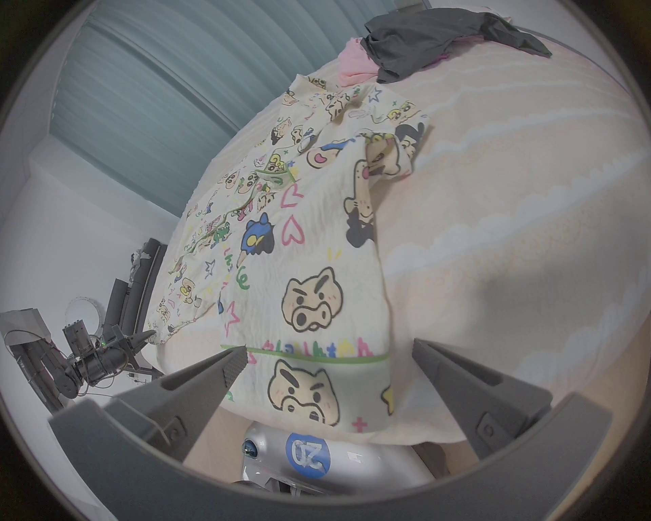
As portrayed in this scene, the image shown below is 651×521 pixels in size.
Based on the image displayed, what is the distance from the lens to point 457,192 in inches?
3.52

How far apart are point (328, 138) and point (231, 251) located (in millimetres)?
182

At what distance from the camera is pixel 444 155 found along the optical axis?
10.4cm

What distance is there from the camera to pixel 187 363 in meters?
0.182

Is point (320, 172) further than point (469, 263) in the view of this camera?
Yes

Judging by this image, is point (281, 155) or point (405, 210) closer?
point (405, 210)

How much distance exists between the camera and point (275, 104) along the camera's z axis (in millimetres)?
708

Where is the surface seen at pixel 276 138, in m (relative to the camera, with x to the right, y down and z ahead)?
(-0.095, -0.237, 0.293)

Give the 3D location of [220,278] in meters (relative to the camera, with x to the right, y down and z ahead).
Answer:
(-0.127, 0.021, 0.193)

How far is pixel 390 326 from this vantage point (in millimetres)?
84

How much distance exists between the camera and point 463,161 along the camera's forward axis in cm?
9.3

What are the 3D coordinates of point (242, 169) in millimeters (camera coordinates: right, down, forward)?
(-176, -196, 330)

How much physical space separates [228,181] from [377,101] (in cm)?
34.7

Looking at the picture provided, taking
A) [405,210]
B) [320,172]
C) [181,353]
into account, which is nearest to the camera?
[405,210]

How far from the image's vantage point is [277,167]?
0.225 m

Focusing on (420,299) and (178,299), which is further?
(178,299)

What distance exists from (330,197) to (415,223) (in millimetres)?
57

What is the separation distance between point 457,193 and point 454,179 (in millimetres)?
13

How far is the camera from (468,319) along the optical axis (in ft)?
0.215

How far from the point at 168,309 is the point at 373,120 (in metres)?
0.488

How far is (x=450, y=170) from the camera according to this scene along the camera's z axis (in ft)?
0.319

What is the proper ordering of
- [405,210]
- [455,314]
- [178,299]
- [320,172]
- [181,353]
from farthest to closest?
[178,299], [181,353], [320,172], [405,210], [455,314]

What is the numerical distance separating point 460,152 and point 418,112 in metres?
0.064
